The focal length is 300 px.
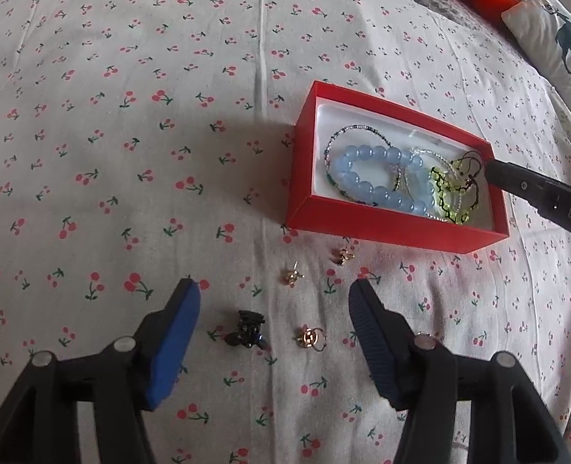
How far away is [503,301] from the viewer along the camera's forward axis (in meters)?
0.23

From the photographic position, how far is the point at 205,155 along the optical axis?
20.6 centimetres

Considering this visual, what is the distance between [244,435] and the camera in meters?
0.15

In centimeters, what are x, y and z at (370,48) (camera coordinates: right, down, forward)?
(10.0, -20.8, 28.6)

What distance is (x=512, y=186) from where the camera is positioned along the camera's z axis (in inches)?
6.14

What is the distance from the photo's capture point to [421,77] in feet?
1.03

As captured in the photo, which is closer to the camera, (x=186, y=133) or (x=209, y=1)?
(x=186, y=133)

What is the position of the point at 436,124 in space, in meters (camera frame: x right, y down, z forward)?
(0.126, -0.086, 0.213)

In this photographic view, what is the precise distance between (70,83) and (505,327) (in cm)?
46.9

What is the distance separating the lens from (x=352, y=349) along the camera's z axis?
18.9 cm

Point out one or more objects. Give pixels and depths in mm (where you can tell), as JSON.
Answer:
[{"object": "black hair clip", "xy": [246, 330], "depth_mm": 169}, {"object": "gold ring", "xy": [310, 336]}]

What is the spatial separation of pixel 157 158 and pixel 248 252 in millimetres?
95

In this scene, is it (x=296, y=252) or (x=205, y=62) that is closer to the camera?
(x=296, y=252)

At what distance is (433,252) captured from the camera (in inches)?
9.25

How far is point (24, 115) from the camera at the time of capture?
17.7 centimetres

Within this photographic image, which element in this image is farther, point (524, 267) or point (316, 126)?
point (524, 267)

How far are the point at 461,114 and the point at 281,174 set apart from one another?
0.28 m

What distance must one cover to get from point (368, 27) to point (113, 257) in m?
0.36
